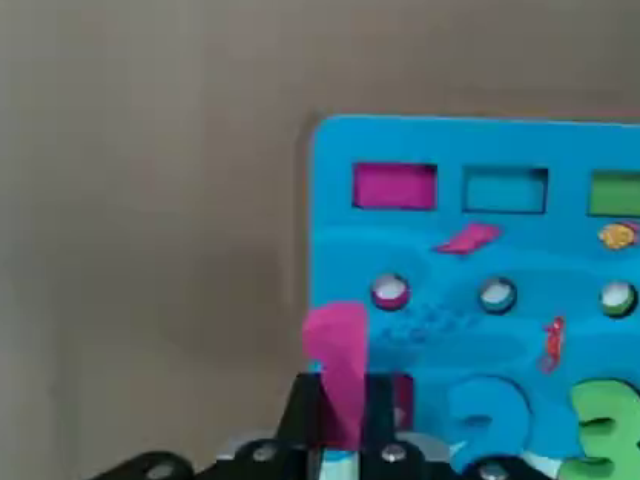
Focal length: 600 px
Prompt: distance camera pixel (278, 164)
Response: 7.3 inches

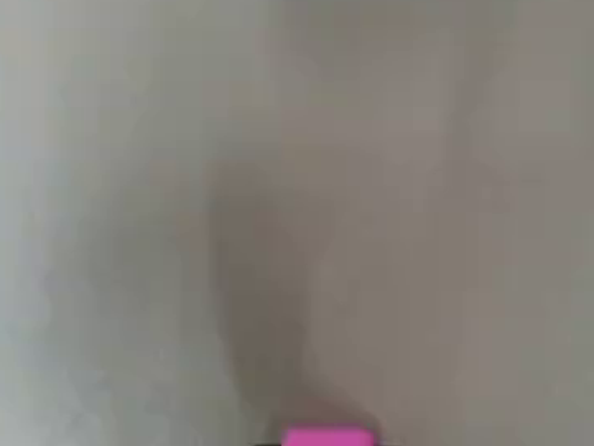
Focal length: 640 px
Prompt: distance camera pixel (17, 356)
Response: 6.5 inches

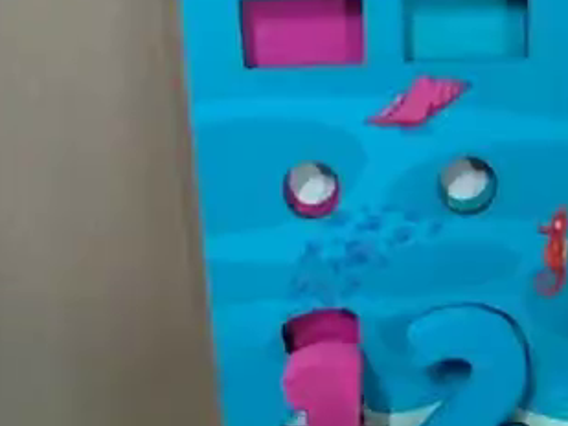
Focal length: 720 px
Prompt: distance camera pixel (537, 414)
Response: 6.2 inches

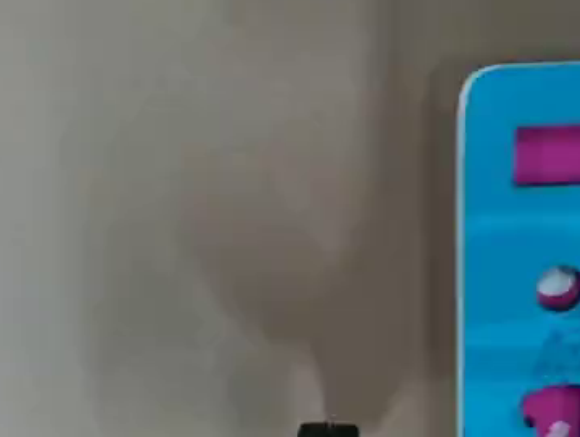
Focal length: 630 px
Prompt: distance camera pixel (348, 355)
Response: 6.5 inches

